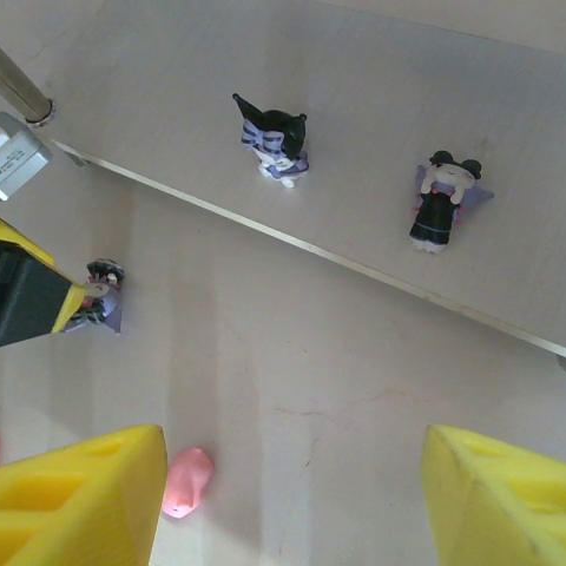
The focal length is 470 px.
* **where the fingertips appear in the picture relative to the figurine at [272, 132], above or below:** below
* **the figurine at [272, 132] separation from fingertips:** 22.7 centimetres
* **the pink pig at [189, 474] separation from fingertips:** 25.0 centimetres
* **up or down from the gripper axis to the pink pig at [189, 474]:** down
